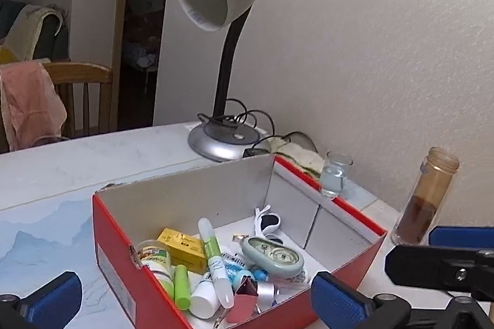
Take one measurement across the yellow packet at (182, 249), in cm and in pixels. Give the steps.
True span ≈ 4.2 cm
Opposite edges: (178, 265), (188, 234)
Span in pixels = √((188 − 178)² + (265 − 234)²) = 33 px
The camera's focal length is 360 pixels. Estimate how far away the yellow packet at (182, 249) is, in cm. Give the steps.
Distance = focal length × true span / span in pixels = 360 × 4.2 / 33 = 45.8 cm
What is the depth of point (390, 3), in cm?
60.0
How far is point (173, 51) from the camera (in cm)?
121.3
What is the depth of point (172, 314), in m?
0.27
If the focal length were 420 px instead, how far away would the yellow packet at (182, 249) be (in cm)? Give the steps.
Distance = focal length × true span / span in pixels = 420 × 4.2 / 33 = 53.5 cm
